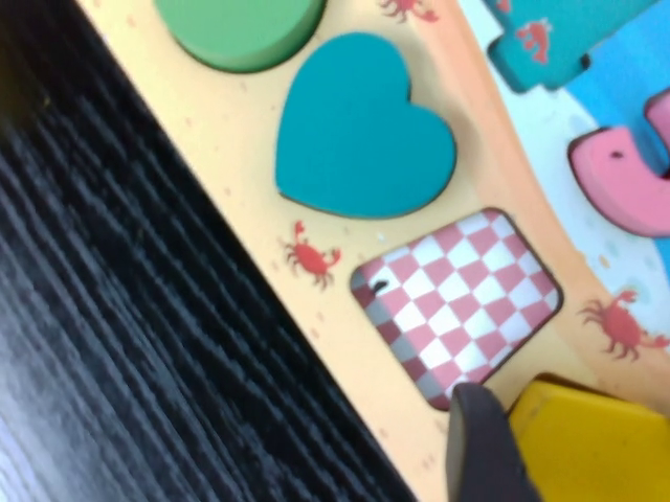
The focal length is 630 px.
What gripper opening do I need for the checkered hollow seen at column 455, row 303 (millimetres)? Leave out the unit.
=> 35
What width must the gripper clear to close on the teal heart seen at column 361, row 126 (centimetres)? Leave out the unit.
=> 3.4
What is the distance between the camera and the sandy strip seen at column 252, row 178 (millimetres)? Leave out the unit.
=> 134
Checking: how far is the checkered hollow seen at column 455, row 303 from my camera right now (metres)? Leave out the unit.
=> 0.131
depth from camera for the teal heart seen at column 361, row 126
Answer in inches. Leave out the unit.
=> 5.1
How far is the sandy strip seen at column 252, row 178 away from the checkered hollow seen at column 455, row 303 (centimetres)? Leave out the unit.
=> 5.0
